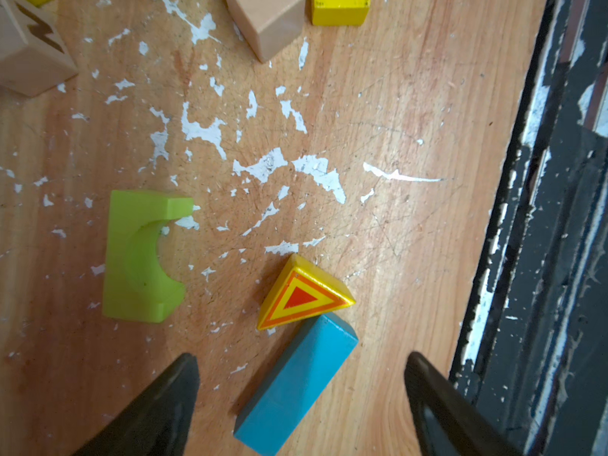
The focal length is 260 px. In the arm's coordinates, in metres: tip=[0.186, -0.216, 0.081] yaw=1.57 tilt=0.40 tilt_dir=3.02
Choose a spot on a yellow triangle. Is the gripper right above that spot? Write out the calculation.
Yellow triangle: pixel (304, 296)
Where the gripper would land: (296, 317)
Gap right in the picture ≈ 0.004 m
Gap up in the picture ≈ 0.011 m
Picture right, in the arm's axes = (cos(yaw), sin(yaw)) = (cos(1.57), sin(1.57)) = (0.001, 1.000)
Picture up, in the arm's axes = (-sin(yaw), cos(yaw)) = (-1.000, 0.001)
Move = gap right × picture right + gap up × picture up = 0.004 × (0.001, 1.000) + 0.011 × (-1.000, 0.001) = (-0.011, 0.004) m
Target = tip + move = (0.186, -0.216) + (-0.011, 0.004) = (0.175, -0.212) m
Length of the move = √((-0.011)² + 0.004²) = 0.012 m
Lined up (within 0.02 m)? 0.012 < 0.02, so yes
